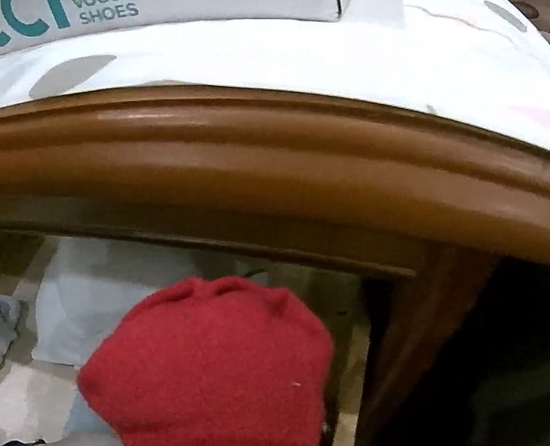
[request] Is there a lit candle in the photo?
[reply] No, there isn't
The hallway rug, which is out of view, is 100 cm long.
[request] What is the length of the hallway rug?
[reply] 100 cm
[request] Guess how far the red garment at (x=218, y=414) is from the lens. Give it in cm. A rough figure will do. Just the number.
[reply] 8
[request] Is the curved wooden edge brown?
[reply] Yes, it's brown
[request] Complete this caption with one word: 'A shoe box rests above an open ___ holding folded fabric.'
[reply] Drawer
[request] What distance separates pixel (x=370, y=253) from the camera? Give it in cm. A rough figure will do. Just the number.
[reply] 16
